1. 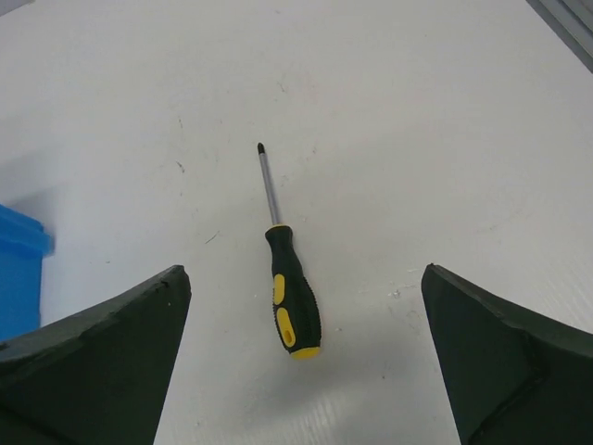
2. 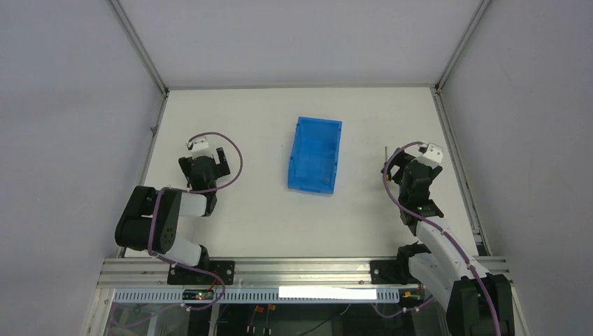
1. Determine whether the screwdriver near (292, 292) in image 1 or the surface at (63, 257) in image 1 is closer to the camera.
screwdriver near (292, 292) in image 1
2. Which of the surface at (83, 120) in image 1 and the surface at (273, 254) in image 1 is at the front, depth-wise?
surface at (273, 254) in image 1
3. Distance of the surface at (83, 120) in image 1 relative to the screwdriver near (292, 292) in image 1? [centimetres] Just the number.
26.0
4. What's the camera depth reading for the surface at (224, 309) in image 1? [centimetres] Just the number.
26.3
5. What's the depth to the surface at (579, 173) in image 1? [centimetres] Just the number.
24.0
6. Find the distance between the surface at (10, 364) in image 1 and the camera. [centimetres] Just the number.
6.3
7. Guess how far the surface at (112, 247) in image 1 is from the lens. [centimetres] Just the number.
30.1
